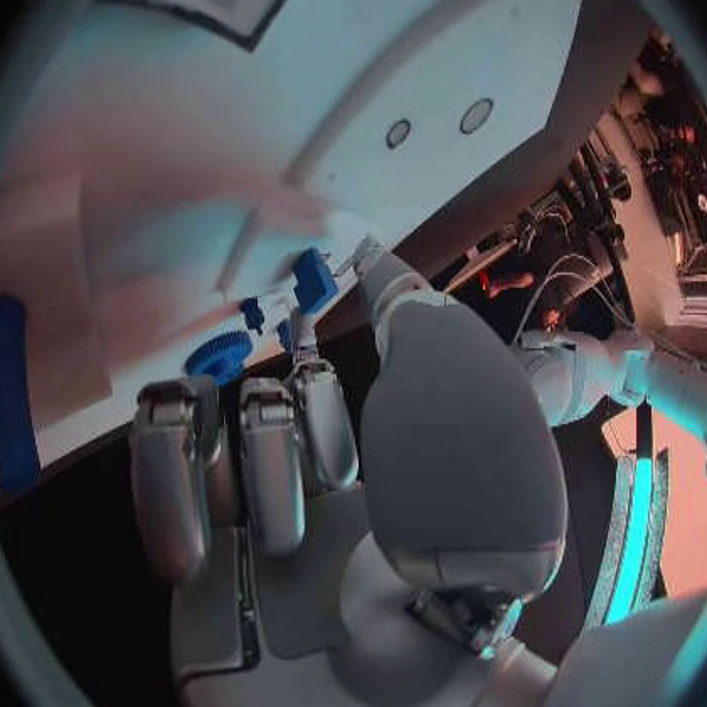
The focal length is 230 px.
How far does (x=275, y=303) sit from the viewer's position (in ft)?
0.579

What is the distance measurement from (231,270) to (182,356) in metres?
0.085

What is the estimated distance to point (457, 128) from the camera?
8.8cm

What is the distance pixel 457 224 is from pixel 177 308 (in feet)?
1.002

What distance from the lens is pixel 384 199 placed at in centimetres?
12.5

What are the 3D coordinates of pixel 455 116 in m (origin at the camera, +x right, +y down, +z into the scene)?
(0.048, -0.092, 0.079)

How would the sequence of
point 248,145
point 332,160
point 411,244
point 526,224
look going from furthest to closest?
point 526,224 > point 411,244 > point 332,160 > point 248,145

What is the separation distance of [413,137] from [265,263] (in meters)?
0.089

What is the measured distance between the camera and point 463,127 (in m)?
0.088

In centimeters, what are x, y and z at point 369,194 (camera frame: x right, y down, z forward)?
(0.8, -7.0, 11.3)

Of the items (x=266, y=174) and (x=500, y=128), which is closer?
(x=266, y=174)

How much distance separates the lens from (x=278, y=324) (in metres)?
0.219

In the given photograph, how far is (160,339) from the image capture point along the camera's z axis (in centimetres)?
10.6

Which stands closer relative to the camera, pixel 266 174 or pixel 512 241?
pixel 266 174

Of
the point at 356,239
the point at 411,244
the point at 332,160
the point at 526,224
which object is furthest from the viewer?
the point at 526,224

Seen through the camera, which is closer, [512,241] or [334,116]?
[334,116]

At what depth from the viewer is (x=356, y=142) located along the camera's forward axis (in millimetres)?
75

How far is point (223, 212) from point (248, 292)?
0.055 meters

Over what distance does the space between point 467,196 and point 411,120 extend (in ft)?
0.509

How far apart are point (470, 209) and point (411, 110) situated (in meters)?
0.213

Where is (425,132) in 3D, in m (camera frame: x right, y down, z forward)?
(0.033, -0.084, 0.084)

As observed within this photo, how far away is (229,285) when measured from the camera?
0.347 feet

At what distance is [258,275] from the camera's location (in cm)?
11.6
